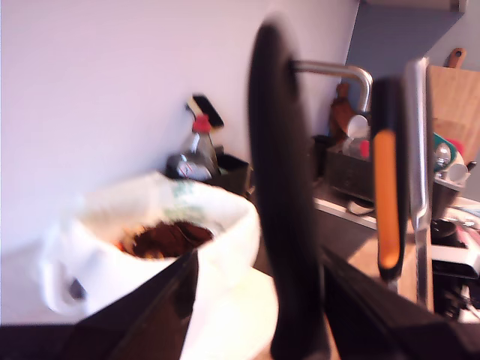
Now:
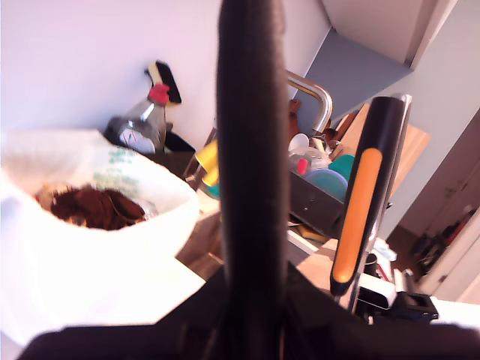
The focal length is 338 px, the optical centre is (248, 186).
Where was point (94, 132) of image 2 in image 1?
[155, 174]
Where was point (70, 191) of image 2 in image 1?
[147, 230]
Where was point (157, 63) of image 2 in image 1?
[194, 97]
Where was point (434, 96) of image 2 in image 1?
out of view
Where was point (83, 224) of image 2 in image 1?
[160, 257]
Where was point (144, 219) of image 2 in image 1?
[212, 239]
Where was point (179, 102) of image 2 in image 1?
[222, 124]
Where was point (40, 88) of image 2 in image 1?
[103, 150]
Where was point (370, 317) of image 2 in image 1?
[465, 289]
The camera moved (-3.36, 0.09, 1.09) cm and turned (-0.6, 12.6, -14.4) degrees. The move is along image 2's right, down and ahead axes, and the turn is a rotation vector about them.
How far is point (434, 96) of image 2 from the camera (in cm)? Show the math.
In image 1: out of view, so can't triangulate
Estimated depth ≈ 153.2 cm
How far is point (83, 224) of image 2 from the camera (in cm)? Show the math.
In image 1: (160, 257)
Lens distortion: small
Without the rotation = (160, 257) rotated by (0.6, -12.6, 14.4) degrees = (59, 224)
Shift in x = 59 - 83 = -24 px
Pixels from centre = 59 - 248 = -189 px
Depth = (focal length × move right - pixels from centre × move ahead) / shift = (338 × (-3.36) - (-189) × 1.09) / (-24) = (-1135.68 - (-206.01)) / (-24) = -929.67 / (-24) = 38.7 cm
